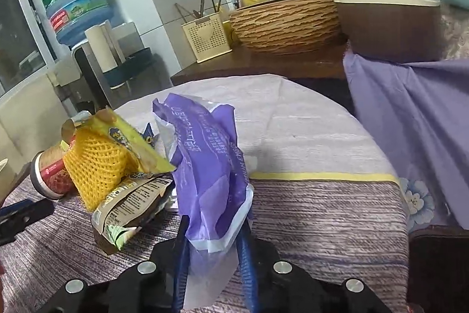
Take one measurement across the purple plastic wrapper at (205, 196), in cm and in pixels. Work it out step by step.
Real size: about 3.8 cm
Opposite edges: (178, 201), (251, 188)
Apparent size = sqrt((251 - 178)^2 + (201 - 188)^2) = 74 px
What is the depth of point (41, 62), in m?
0.844
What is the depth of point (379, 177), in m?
0.190
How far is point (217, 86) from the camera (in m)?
0.501
